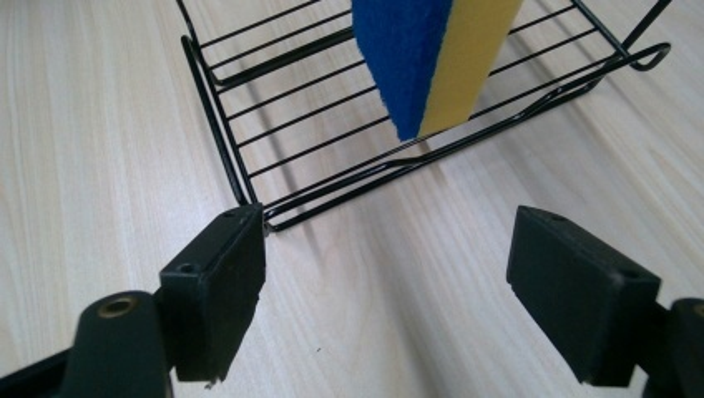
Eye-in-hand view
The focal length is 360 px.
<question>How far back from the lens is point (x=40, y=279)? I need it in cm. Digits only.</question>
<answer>19.8</answer>
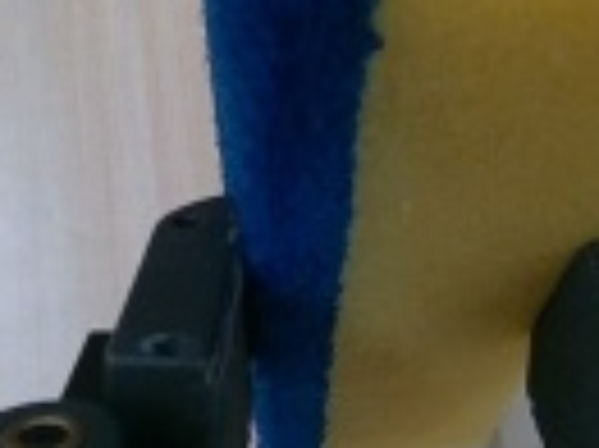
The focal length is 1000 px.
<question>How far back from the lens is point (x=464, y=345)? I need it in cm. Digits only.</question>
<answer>9.5</answer>
